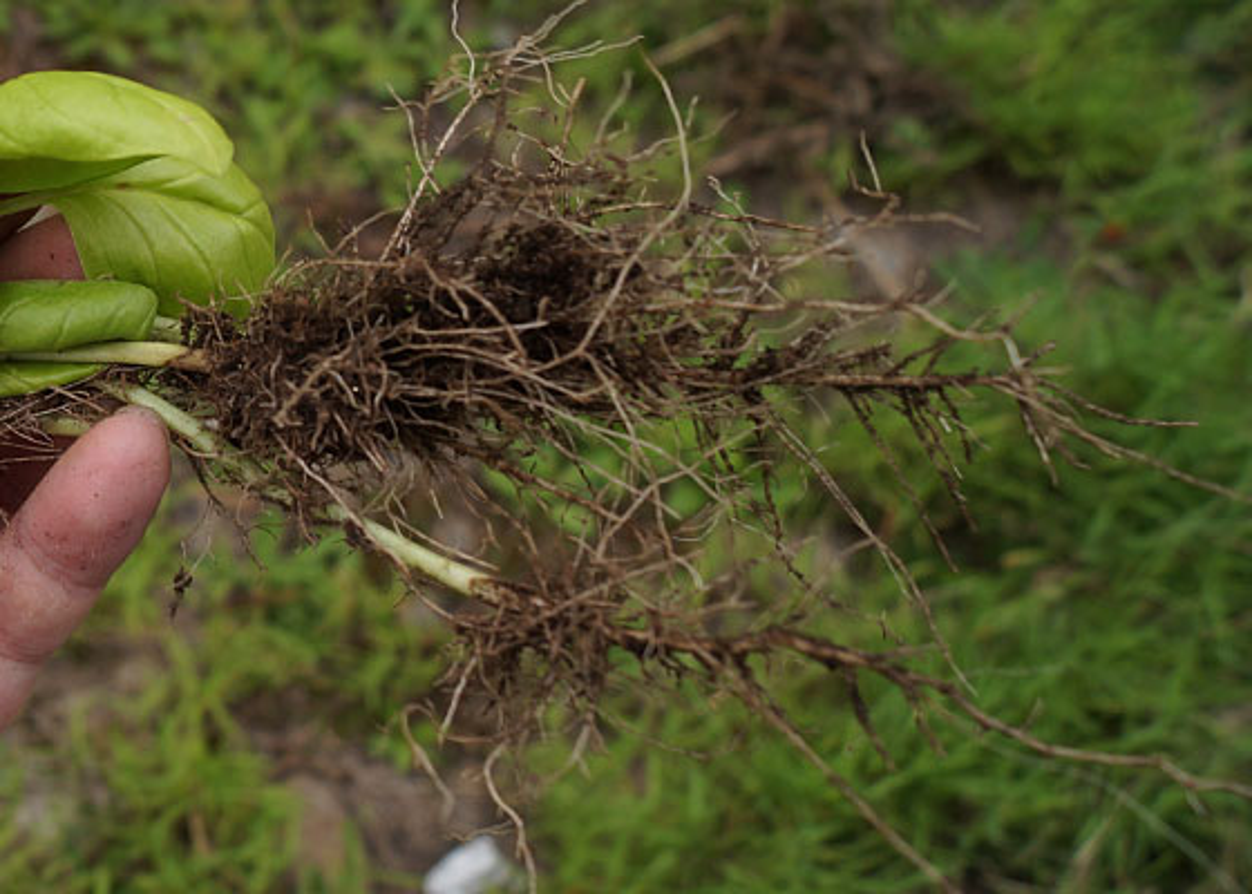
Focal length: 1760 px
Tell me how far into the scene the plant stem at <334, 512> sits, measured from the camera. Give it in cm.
29.1

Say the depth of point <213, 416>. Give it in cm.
29.5

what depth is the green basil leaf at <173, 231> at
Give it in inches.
11.6

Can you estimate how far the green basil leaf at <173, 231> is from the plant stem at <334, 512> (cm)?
5.4

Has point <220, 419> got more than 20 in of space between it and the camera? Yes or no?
no

